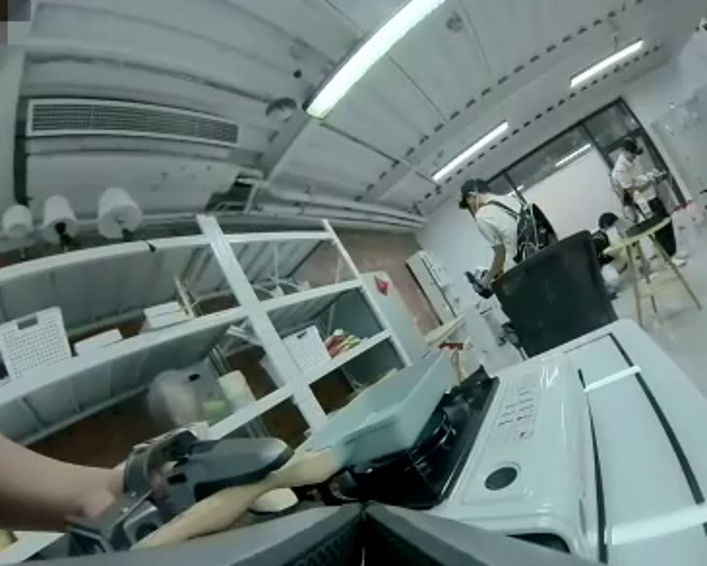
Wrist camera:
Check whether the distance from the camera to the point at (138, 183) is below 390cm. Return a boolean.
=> True
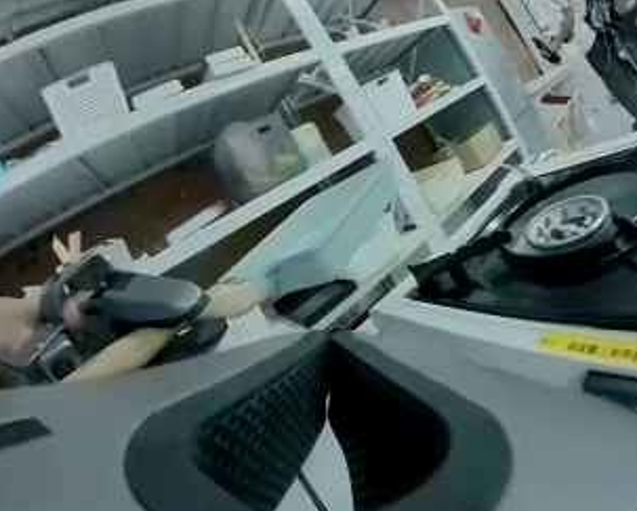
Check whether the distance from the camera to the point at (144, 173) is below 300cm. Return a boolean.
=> True
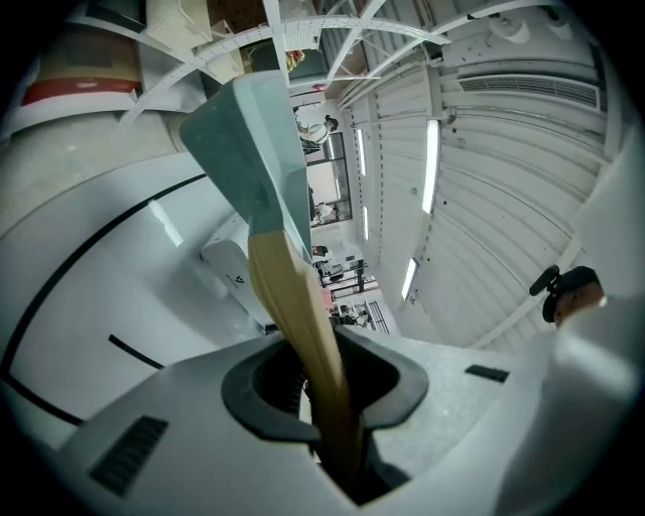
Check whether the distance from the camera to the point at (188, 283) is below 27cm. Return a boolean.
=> True
